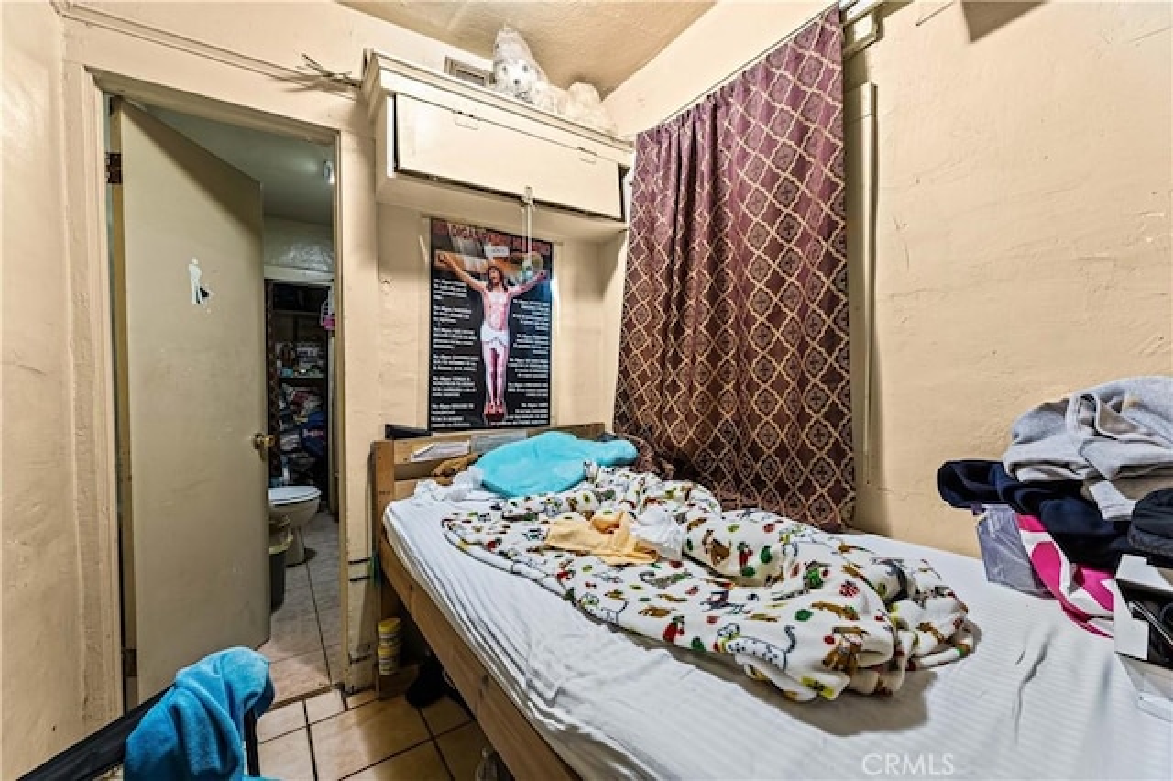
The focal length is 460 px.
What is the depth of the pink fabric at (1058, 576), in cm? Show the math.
Edges: (1014, 514), (1110, 637)
Physical size ≈ 27.4 cm
Size in pixels = √((1110 - 1014)² + (637 - 514)²) = 156 px
Distance from the camera = focal length · physical size / size in pixels = 460 · 27.4 / 156 = 80.8 cm
